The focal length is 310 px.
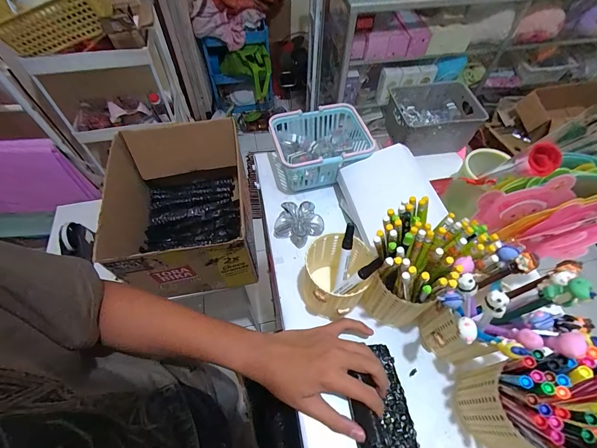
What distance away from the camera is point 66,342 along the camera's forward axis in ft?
1.157

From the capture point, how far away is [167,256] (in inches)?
25.51

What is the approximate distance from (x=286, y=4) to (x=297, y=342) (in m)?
2.261

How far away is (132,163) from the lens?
845mm

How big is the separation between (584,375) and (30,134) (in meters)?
1.318

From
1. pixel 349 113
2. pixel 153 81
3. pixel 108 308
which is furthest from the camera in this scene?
pixel 153 81

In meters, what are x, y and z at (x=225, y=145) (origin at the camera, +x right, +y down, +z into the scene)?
(-0.209, -0.225, 0.879)

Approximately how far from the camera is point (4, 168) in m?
1.027

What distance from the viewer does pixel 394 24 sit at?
4.220 ft

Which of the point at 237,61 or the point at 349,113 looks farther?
the point at 237,61

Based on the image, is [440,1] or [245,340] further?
[440,1]

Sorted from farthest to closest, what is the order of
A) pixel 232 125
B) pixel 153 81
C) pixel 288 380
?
pixel 153 81
pixel 232 125
pixel 288 380

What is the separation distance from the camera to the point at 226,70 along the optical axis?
1.860 m

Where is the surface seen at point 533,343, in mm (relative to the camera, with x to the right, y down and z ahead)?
(206, 105, 269)

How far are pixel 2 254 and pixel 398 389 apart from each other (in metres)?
0.462

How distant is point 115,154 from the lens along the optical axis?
809 millimetres

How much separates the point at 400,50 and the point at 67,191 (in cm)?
142.4

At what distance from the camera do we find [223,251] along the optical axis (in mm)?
673

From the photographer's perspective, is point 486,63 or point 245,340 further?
point 486,63

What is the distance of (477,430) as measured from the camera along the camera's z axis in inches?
13.89

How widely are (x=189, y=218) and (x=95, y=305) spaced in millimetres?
547

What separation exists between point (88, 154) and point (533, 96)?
187.1cm

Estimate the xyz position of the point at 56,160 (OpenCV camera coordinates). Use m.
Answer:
(-0.816, -0.214, 1.038)
